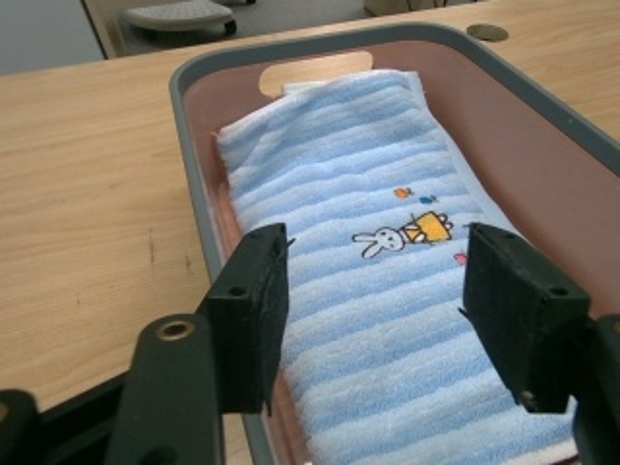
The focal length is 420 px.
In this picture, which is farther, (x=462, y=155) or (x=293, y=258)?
(x=462, y=155)

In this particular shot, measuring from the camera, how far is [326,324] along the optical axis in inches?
8.18

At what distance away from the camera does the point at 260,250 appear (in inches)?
3.58

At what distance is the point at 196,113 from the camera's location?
0.26m

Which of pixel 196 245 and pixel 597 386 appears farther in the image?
pixel 196 245

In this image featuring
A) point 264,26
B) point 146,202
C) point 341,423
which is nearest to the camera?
point 341,423

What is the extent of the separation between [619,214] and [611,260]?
0.03 m

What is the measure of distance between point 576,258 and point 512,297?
0.586ft

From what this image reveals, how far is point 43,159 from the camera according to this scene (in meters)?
0.34

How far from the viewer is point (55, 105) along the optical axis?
0.39 m

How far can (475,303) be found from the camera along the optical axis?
0.09 m

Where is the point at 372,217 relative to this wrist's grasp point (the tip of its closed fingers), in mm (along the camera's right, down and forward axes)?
(22, -16, 137)

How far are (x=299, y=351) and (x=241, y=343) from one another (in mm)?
130

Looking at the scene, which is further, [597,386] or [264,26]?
[264,26]

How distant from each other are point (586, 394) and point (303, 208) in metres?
0.20

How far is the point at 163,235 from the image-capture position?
0.928 ft

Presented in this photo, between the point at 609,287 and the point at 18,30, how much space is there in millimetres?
1447

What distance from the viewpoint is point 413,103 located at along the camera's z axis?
0.942ft

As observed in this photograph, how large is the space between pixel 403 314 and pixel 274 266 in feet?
0.44

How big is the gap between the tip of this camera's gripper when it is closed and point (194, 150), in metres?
0.12

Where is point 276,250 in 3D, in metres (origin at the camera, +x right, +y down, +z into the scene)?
(-0.007, 0.004, 0.095)

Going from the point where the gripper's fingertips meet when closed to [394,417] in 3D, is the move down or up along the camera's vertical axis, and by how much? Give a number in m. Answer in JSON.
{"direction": "down", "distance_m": 0.071}

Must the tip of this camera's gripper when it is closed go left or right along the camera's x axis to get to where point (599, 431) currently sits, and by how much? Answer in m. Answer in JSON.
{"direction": "right", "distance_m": 0.028}

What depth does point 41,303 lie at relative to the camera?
251 mm

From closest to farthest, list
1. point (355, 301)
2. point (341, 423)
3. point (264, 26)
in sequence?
1. point (341, 423)
2. point (355, 301)
3. point (264, 26)

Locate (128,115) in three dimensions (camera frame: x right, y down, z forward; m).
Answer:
(-0.160, -0.104, 0.380)

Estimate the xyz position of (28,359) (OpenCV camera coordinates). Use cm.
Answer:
(-14.8, 6.7, 22.8)
